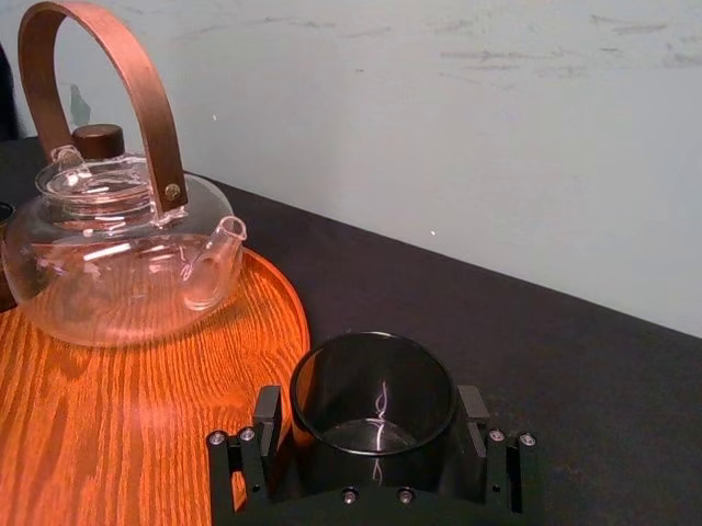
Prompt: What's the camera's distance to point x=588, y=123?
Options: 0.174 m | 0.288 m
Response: 0.288 m

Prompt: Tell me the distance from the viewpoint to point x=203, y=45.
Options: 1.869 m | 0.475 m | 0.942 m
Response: 0.475 m

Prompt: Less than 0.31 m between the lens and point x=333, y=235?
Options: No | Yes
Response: No

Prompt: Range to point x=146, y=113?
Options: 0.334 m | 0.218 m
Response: 0.218 m

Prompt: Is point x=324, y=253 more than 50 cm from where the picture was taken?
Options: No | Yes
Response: No

